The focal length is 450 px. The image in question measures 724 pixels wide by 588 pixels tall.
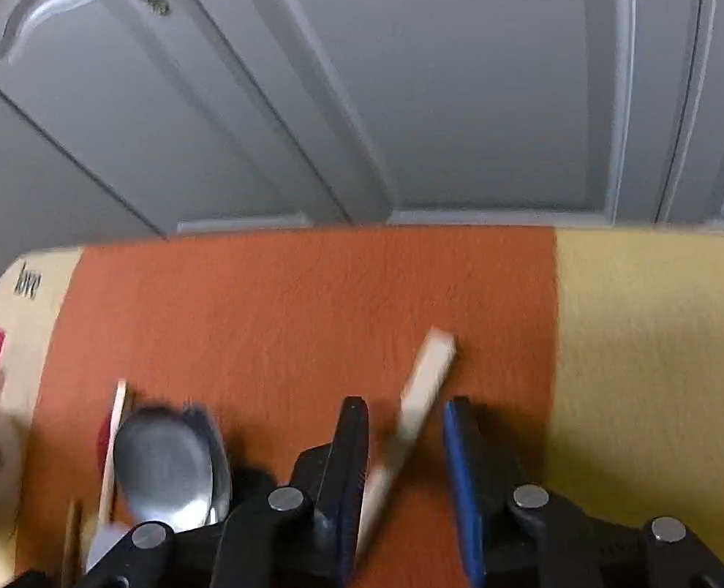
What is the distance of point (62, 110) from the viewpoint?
539 millimetres

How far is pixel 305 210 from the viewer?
69.3 cm

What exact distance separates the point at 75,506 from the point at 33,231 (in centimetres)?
65.4

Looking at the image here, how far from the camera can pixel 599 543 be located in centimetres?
6.4

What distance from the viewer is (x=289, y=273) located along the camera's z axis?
172 millimetres

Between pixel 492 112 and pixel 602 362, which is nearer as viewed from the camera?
pixel 602 362

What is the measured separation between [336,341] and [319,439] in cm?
3.3

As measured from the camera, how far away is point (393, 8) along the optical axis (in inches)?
13.07

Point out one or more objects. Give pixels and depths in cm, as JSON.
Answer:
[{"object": "wooden stick", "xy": [427, 376], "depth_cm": 13.0}]

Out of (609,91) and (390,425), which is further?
(609,91)

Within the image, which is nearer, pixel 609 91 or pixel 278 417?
pixel 278 417

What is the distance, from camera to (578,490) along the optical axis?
103mm

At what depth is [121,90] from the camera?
0.487 meters

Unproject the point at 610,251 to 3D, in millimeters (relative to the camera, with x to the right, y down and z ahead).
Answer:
(78, -14, 127)

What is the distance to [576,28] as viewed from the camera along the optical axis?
0.298 m

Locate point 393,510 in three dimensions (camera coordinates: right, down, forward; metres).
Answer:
(0.008, 0.063, 0.120)

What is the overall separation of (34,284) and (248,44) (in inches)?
12.05

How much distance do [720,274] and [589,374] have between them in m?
0.056
